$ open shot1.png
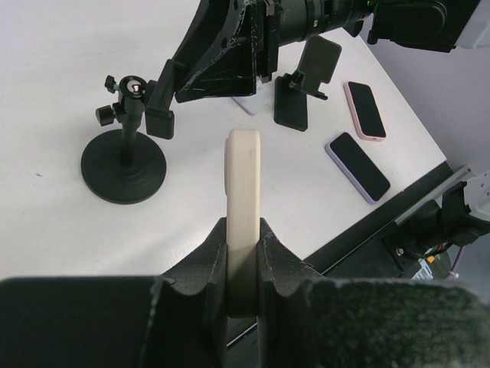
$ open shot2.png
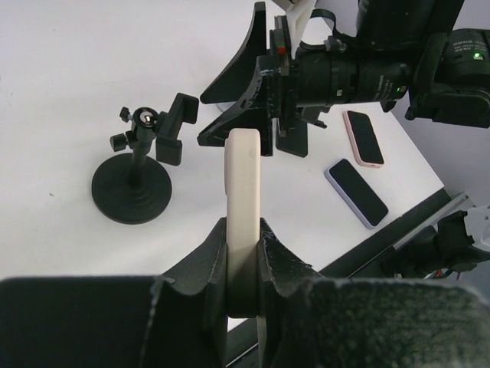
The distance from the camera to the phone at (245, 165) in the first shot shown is 113 mm.
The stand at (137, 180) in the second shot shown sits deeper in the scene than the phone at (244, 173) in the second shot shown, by 311 mm.
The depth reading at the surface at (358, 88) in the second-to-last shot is 690 mm.
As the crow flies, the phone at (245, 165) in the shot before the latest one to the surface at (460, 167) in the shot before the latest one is 857 mm.
